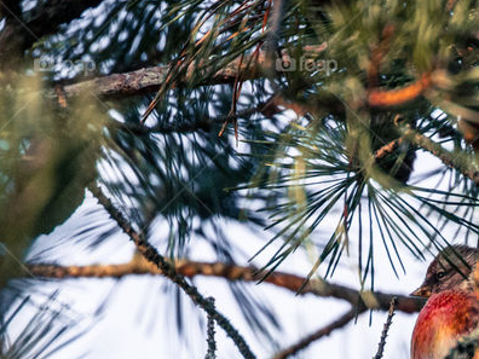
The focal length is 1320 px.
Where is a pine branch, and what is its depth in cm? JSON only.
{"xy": [237, 276], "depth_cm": 64.3}
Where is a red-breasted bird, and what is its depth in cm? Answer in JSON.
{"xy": [465, 316], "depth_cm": 66.9}
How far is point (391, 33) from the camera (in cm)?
36.5
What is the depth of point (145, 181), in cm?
56.4
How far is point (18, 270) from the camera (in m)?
0.41
